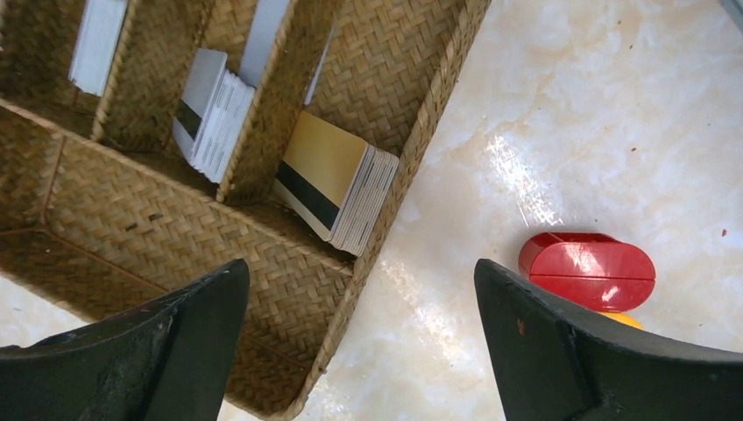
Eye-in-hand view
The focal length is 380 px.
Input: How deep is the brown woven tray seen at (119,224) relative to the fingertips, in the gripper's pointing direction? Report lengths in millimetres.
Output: ~97 mm.
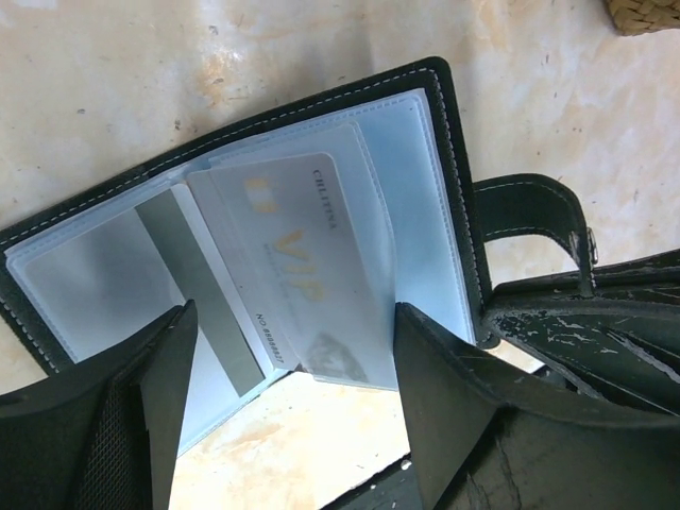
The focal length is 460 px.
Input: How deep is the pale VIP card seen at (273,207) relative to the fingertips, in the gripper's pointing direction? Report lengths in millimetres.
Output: ~17 mm.
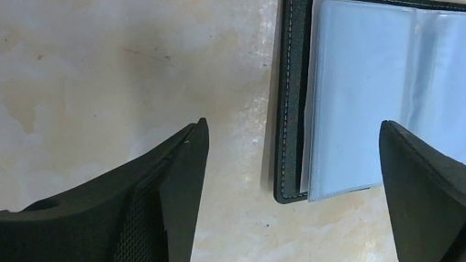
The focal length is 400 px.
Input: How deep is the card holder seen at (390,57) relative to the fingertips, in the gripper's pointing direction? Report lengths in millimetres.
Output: ~58 mm.
